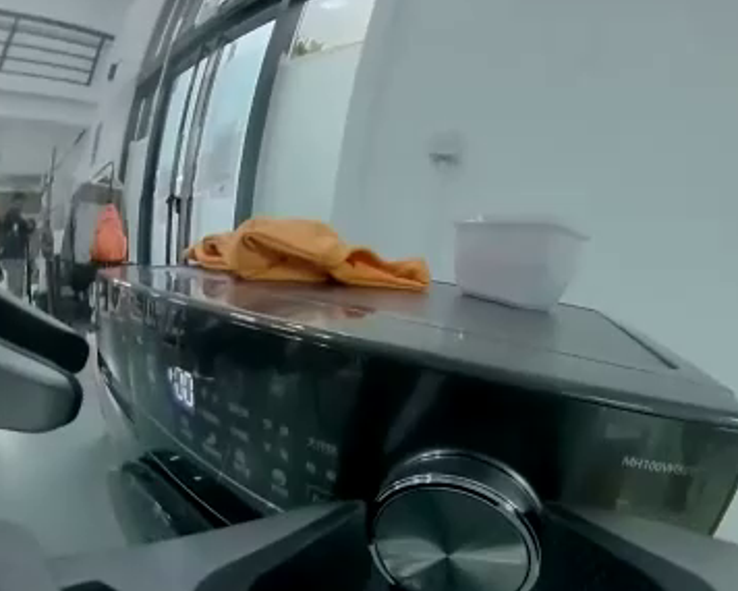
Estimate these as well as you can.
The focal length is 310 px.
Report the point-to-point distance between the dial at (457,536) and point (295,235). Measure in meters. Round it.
0.29

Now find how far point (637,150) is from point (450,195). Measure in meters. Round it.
0.51

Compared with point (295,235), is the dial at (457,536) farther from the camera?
no

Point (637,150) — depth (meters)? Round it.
0.57

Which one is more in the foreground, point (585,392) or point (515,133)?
point (585,392)

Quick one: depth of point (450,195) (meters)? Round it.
0.88

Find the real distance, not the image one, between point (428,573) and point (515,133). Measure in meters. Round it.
0.94

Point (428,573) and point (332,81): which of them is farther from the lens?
point (332,81)

